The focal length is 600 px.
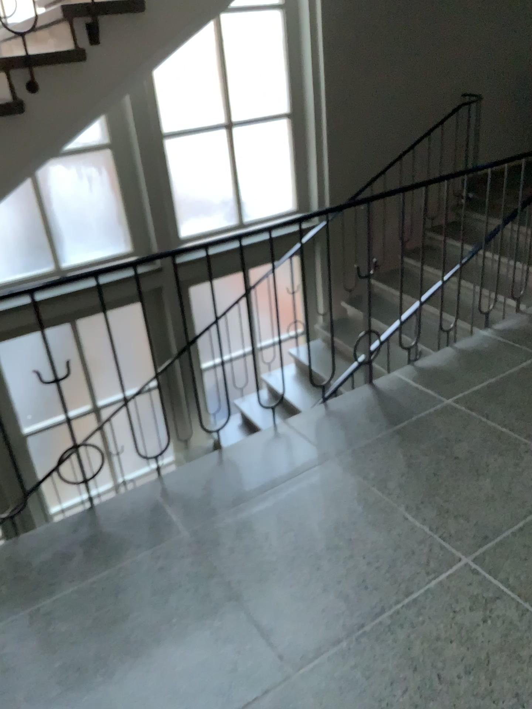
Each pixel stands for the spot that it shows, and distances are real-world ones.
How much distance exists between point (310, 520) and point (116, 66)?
2040mm

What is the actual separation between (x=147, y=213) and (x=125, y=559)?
331cm

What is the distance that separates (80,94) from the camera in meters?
2.52

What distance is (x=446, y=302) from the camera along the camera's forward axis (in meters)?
3.19

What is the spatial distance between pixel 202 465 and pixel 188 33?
197 centimetres

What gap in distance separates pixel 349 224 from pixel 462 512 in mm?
1285

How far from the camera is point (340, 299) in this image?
2.73 metres

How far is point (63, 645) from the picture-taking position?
1.78m

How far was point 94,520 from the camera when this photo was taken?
2.26 meters

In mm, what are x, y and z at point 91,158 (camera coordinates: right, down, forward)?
(-1318, -1437, 4535)

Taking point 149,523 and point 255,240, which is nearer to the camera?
point 149,523

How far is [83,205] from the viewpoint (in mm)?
4633

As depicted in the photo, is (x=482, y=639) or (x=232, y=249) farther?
(x=232, y=249)

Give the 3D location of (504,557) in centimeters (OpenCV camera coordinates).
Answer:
(77, 67, 191)

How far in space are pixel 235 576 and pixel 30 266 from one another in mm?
3379

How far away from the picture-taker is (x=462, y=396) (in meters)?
2.78

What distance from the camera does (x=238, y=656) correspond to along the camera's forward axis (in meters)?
1.69

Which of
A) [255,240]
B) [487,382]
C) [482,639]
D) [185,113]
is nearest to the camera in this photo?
[482,639]

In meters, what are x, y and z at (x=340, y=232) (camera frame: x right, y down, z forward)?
(0.33, -0.50, 2.62)

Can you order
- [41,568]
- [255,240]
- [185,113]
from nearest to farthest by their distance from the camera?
[41,568]
[255,240]
[185,113]

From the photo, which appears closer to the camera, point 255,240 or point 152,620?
point 152,620

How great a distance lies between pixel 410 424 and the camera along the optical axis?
103 inches

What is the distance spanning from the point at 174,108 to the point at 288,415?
307 centimetres
